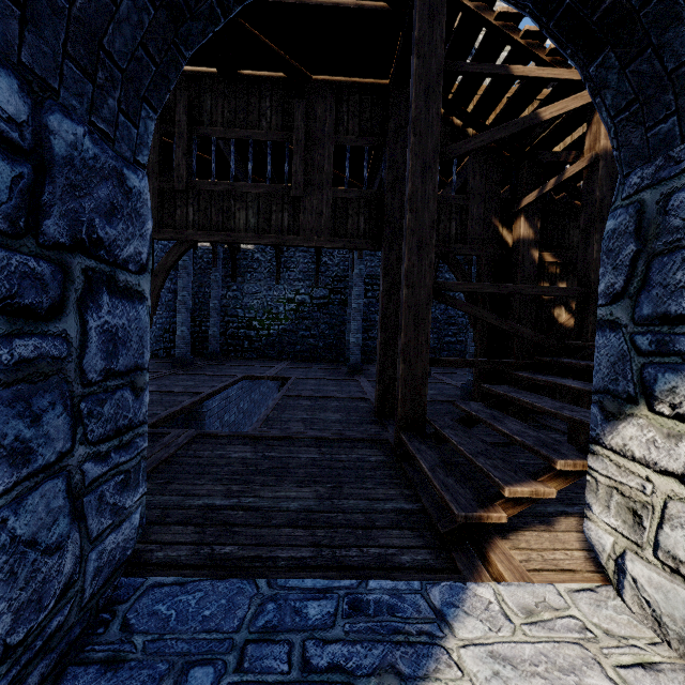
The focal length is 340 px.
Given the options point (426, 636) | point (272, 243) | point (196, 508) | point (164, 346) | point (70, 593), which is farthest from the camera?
point (164, 346)

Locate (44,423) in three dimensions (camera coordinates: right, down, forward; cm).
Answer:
(-115, 31, 132)

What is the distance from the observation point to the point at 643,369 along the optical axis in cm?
185

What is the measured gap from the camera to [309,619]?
175 cm

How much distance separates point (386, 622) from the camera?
1.75m

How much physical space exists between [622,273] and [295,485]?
3072 millimetres

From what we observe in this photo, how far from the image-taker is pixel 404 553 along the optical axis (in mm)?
2359

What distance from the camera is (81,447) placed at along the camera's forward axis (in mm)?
1525

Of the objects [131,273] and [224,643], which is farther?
[131,273]

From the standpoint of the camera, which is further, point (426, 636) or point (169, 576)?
point (169, 576)

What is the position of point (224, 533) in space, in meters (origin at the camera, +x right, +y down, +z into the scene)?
(-0.87, 1.40, 2.51)

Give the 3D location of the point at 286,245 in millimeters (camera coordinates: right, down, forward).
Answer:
(-1007, -1736, 6137)

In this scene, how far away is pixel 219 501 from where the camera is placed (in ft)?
9.73

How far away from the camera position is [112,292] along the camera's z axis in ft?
5.58

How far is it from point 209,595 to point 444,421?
115 inches

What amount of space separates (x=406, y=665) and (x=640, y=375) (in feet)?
6.13

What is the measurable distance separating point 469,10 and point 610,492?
5434 millimetres

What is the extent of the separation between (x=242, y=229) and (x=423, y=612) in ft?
19.4

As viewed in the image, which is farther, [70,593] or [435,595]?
[435,595]

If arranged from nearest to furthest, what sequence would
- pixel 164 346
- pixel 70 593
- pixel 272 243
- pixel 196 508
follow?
1. pixel 70 593
2. pixel 196 508
3. pixel 272 243
4. pixel 164 346

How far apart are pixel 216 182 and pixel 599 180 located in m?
5.71

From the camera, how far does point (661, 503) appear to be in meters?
1.72

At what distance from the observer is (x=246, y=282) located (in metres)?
17.8
